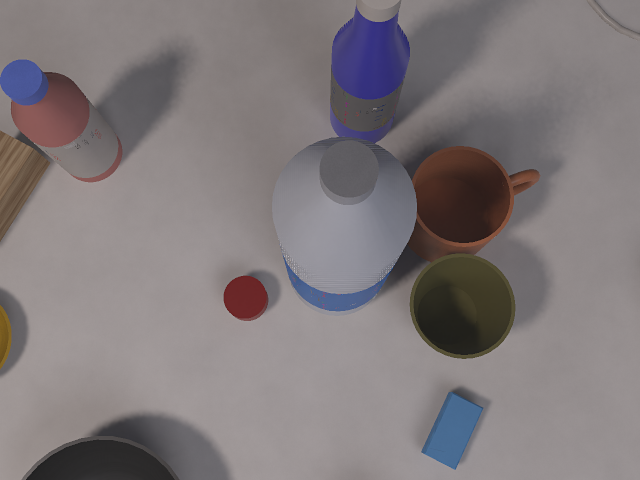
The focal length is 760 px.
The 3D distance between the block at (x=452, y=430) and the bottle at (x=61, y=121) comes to 0.40 m.
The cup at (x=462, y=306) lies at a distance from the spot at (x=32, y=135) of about 0.39 m.
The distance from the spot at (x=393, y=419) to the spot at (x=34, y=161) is 0.39 m.
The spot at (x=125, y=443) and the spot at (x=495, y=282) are 0.33 m apart.
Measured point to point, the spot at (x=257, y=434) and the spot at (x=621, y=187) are 0.40 m apart.
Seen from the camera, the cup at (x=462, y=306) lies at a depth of 0.68 m.
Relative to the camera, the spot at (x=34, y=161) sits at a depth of 0.68 m.
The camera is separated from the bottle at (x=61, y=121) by 0.58 m.
